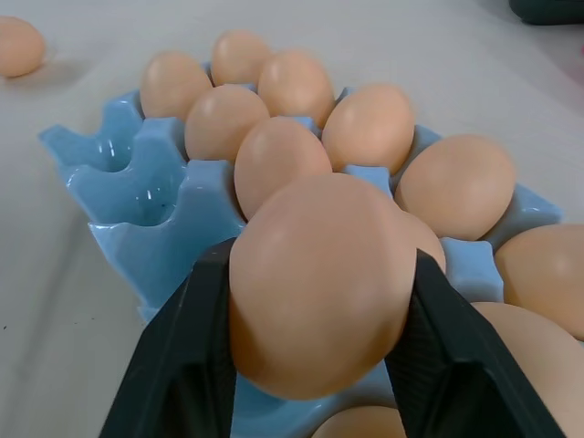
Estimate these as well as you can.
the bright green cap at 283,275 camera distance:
no bright green cap in this image
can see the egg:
yes
